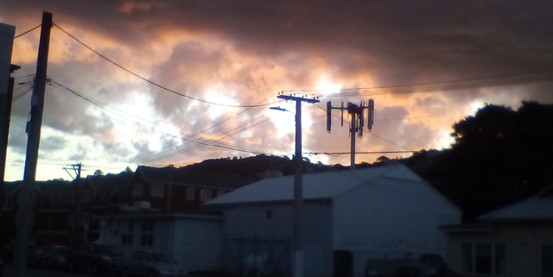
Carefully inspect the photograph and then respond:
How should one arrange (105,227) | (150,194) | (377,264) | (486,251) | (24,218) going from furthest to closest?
(150,194), (105,227), (377,264), (486,251), (24,218)

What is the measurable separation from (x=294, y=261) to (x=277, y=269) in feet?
27.5

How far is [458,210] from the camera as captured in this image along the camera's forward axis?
137 feet

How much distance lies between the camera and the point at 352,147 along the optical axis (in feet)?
147

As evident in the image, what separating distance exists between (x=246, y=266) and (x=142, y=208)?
40.2 feet

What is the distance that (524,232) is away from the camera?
25.5 metres

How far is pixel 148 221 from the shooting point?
43.1 m

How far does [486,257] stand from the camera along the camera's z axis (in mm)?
27031

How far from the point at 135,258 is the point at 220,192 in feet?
151

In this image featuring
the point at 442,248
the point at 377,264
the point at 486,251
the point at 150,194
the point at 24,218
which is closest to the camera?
the point at 24,218

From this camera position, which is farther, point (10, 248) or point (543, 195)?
point (10, 248)

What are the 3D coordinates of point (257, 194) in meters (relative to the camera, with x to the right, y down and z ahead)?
(-1.28, 3.87, 42.72)

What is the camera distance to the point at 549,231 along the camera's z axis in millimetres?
24672

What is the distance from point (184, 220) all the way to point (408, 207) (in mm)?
14465

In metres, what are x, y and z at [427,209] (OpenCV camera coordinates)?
(9.80, 4.61, 40.31)

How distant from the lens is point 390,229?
3775cm

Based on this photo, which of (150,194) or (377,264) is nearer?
(377,264)

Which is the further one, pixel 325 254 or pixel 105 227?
pixel 105 227

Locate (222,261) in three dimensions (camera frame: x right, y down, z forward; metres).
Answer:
(-3.65, 8.29, 41.88)

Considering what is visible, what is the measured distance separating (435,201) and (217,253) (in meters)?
15.0

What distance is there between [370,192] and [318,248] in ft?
15.7

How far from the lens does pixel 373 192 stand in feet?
123
